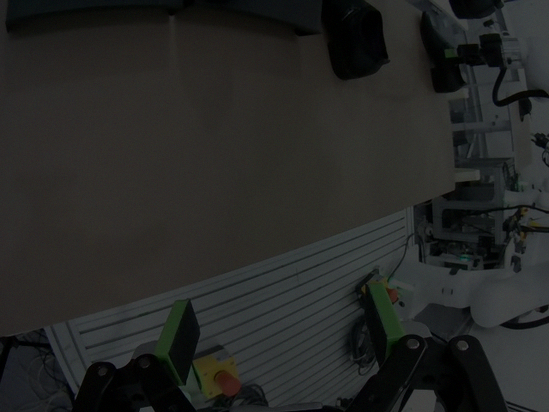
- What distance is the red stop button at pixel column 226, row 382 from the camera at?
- 49.6 cm
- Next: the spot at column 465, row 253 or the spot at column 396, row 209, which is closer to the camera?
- the spot at column 396, row 209
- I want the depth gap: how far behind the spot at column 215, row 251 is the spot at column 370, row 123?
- 19.3 cm
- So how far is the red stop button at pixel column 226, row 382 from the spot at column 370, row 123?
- 57.9 cm
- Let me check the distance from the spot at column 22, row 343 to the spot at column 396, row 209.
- 159.9 cm
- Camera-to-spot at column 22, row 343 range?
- 99.2 cm
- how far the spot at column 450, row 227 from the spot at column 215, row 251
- 271.1 cm
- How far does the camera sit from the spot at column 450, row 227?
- 254.5 cm
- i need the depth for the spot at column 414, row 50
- 73.8 cm
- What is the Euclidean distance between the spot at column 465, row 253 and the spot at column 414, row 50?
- 237.3 cm
